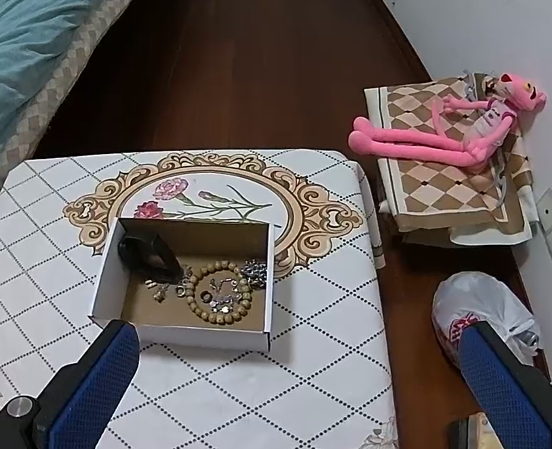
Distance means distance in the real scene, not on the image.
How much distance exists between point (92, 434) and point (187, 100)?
4.470 feet

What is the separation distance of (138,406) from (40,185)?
1.224 feet

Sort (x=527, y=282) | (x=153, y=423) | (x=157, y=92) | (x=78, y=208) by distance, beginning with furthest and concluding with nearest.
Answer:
(x=157, y=92), (x=527, y=282), (x=78, y=208), (x=153, y=423)

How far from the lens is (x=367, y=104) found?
1.014 m

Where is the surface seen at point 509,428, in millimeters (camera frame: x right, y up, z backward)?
(56, -51, -72)

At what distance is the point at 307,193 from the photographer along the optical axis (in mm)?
516

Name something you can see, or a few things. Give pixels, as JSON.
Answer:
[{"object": "bead bracelet", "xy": [219, 292]}]

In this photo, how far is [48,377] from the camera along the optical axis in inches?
14.45

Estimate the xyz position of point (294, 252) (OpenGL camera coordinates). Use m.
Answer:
(0.022, -0.034, -0.466)

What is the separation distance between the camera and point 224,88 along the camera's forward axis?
4.435ft

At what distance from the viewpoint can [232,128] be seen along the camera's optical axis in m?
1.233

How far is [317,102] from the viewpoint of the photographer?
1314mm

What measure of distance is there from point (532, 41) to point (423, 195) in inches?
18.61

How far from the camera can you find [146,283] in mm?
435

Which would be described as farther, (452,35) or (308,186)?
(452,35)

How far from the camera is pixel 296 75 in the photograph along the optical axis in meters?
1.404

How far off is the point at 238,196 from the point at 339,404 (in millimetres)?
290

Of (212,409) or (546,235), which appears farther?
(546,235)
